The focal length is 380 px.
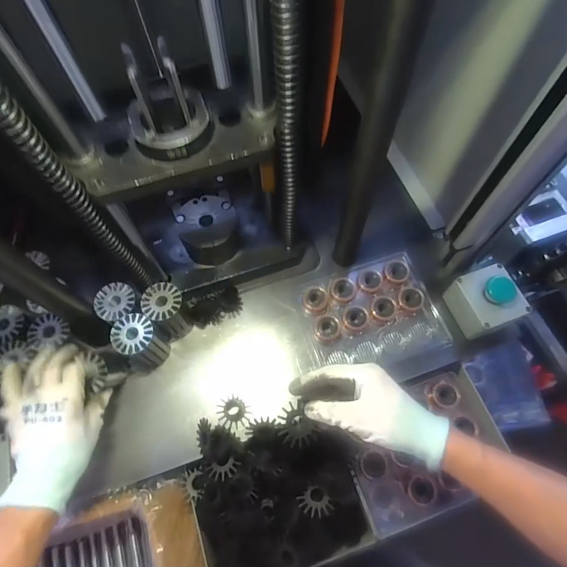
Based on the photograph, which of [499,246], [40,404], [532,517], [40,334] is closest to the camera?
[532,517]

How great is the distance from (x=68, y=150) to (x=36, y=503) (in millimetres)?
339

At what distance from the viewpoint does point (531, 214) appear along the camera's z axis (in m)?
0.64

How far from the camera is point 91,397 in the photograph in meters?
0.46

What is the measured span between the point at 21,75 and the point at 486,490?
527 mm

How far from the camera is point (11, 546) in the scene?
12.93 inches

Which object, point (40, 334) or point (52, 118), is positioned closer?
point (52, 118)

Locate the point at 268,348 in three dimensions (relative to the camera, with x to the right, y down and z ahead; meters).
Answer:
(-0.022, 0.095, 0.556)

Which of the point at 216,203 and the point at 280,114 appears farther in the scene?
the point at 216,203

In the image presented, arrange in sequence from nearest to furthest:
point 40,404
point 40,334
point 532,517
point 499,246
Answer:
point 532,517 < point 40,404 < point 40,334 < point 499,246

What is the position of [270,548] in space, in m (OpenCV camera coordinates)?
(-0.016, 0.328, 0.468)

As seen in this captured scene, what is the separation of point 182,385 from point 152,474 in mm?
113

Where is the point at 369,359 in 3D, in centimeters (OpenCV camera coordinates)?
(12.1, 10.7, 53.5)

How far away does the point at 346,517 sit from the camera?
19.08 inches

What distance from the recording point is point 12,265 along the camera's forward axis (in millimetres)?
366

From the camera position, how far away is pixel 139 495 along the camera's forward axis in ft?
1.55

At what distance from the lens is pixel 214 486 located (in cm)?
48.1

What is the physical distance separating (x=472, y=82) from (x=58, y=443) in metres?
0.63

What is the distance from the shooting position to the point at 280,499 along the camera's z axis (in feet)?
1.58

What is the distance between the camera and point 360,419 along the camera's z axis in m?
0.37

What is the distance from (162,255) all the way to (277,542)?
42.0cm

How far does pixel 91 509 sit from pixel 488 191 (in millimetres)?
597

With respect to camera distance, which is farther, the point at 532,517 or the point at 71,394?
the point at 71,394
